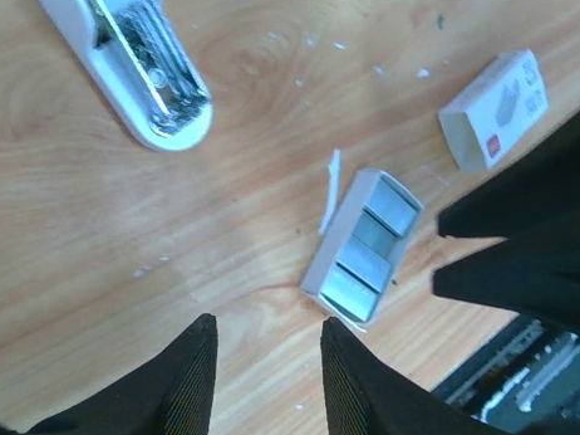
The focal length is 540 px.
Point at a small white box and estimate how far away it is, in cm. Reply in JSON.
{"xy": [494, 111], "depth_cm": 23.6}
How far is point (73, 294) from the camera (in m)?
0.17
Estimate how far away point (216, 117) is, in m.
0.18
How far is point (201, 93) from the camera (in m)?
0.17
